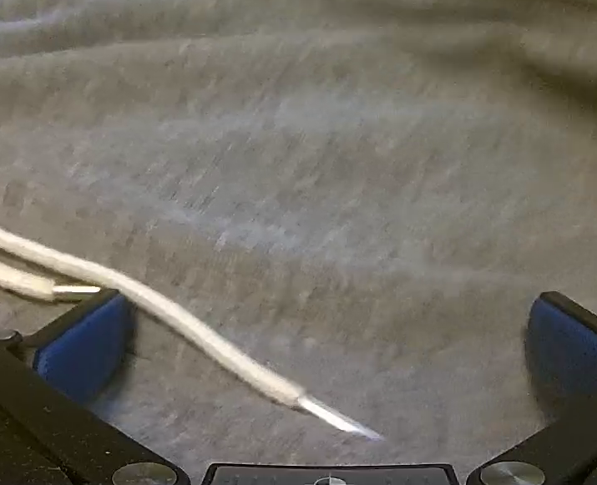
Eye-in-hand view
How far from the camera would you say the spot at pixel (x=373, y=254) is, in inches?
6.5 in.

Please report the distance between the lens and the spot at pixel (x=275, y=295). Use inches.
6.0 in.

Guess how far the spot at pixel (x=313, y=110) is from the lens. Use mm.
211 mm.

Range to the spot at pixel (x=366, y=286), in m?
0.157 m.

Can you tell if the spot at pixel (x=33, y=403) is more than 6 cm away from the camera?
Yes.

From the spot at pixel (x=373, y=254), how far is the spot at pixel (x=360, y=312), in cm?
2.0 cm.

